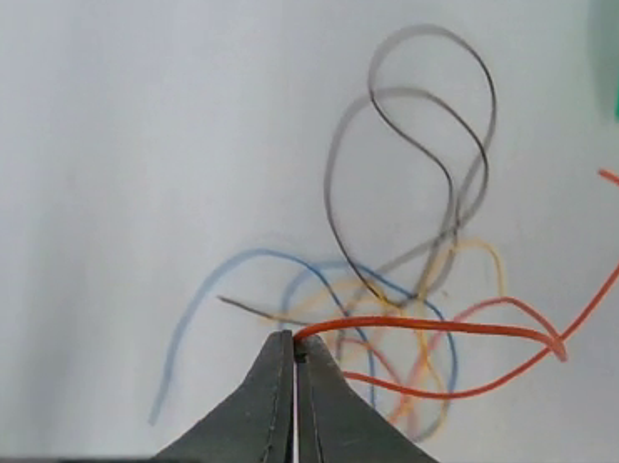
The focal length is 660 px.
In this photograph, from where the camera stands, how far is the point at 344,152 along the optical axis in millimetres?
478

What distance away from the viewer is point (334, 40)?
0.496 m

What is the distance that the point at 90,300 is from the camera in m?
0.538

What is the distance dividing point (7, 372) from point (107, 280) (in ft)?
0.427

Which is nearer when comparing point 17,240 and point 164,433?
point 164,433

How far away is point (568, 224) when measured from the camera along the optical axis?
1.363 feet

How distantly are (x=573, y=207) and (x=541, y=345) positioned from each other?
90mm

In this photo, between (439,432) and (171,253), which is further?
(171,253)

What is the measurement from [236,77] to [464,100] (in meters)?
0.181

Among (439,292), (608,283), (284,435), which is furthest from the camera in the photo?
(439,292)

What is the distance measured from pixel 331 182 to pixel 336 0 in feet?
0.459

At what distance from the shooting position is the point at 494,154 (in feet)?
1.441

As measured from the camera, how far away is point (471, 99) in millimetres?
452

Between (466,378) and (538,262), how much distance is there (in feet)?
0.289

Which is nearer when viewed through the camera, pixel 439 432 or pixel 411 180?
pixel 439 432

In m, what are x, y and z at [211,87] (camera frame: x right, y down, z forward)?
(-0.079, -0.115, 0.529)

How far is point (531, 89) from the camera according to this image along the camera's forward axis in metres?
0.438

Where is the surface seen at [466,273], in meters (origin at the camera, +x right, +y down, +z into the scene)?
(0.104, 0.029, 0.433)

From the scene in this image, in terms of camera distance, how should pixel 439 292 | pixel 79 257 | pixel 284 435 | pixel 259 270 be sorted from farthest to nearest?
1. pixel 79 257
2. pixel 259 270
3. pixel 439 292
4. pixel 284 435

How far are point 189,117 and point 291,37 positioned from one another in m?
0.103

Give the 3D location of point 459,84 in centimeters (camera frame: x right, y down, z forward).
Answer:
(10.3, -10.1, 45.6)

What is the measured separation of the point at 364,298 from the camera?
0.454 metres

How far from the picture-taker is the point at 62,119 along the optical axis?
58.0 centimetres
